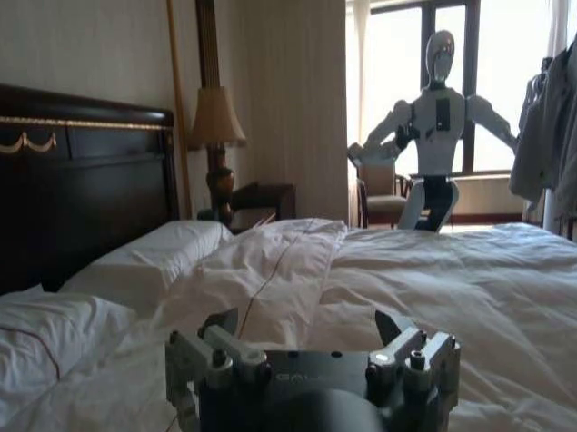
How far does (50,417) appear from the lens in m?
0.539

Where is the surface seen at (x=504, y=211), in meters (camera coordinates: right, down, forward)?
(2.913, -0.052, 3.886)

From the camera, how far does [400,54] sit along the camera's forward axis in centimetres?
416.0

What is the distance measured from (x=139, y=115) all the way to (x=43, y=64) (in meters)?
0.500

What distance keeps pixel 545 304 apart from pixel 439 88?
1251 mm

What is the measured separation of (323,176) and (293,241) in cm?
222.0

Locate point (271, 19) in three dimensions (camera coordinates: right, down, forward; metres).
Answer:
(-0.196, -1.710, 3.417)

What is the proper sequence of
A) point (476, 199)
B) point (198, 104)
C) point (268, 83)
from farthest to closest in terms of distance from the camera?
point (476, 199) > point (268, 83) > point (198, 104)

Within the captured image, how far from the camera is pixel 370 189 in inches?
144.58

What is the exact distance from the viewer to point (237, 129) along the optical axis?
7.208ft

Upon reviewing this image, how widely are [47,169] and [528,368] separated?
160.9cm

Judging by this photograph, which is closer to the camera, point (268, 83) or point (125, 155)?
point (125, 155)

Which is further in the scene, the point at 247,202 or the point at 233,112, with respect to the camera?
the point at 247,202

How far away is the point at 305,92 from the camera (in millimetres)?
3450

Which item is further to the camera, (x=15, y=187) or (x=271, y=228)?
(x=271, y=228)

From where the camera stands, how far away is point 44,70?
120.1 cm

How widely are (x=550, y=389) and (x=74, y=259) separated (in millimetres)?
1601

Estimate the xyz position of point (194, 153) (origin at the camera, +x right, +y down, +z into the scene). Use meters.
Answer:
(-0.719, -0.362, 2.285)

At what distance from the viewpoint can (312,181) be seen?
11.470ft

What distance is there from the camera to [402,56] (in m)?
4.157

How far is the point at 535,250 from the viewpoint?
1.190 metres

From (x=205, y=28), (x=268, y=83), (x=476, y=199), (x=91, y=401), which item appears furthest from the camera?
(x=476, y=199)

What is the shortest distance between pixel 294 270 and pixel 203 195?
1539 mm
